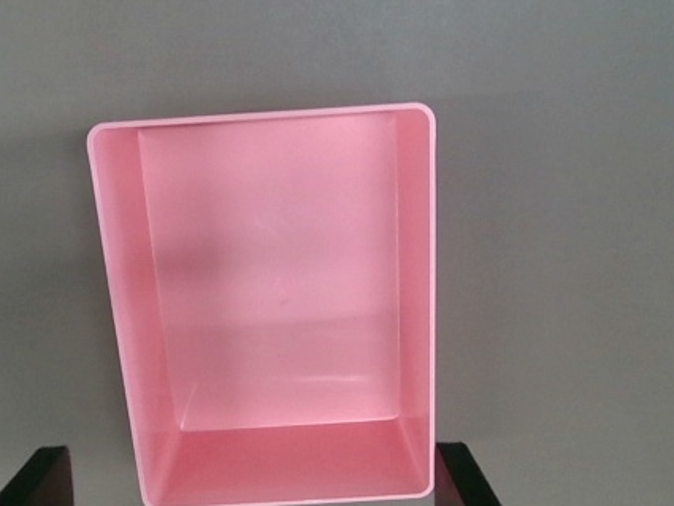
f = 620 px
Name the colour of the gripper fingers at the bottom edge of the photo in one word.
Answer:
Black
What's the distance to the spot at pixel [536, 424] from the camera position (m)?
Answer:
0.619
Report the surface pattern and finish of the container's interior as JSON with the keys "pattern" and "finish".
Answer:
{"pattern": "plain", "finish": "smooth and slightly shiny"}
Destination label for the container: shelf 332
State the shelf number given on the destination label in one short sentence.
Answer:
The container should go to shelf 332.
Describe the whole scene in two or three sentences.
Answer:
An empty pink rectangular bin with rounded corners sits on a plain grey surface, seen from above. Two dark gripper fingers are partly visible at the bottom edge of the photo.
